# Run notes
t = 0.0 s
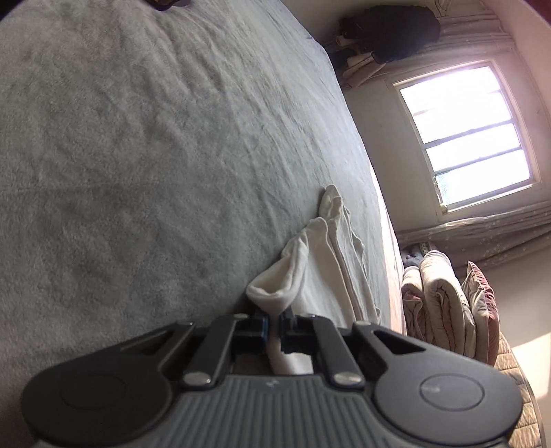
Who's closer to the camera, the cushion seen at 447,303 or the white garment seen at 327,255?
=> The white garment.
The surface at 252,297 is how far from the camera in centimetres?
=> 13.7 cm.
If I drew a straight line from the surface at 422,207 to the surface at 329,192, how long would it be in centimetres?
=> 234.5 cm.
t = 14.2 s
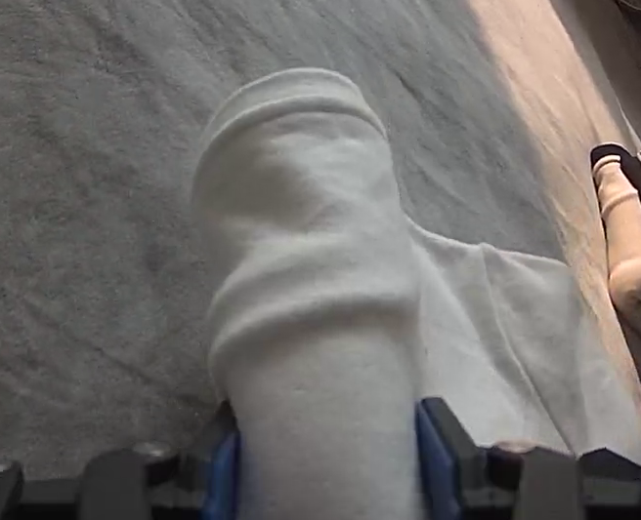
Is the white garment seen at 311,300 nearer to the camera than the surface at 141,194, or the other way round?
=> The white garment seen at 311,300.
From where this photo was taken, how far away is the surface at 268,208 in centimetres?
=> 16.3 cm.
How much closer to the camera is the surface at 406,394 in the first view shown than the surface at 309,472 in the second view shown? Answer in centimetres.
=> 8.0 cm.
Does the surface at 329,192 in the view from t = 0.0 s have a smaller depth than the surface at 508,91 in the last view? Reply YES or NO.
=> YES.
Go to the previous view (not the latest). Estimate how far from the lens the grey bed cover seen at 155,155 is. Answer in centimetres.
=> 11.4 cm.
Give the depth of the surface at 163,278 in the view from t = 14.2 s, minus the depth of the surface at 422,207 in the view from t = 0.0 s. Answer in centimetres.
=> -196.8 cm.
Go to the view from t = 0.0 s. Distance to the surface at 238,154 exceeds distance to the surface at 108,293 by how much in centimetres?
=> 10.0 cm.
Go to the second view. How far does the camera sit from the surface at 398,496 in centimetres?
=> 12.8 cm.
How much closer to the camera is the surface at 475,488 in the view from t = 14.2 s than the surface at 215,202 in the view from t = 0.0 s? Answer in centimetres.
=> 3.8 cm.
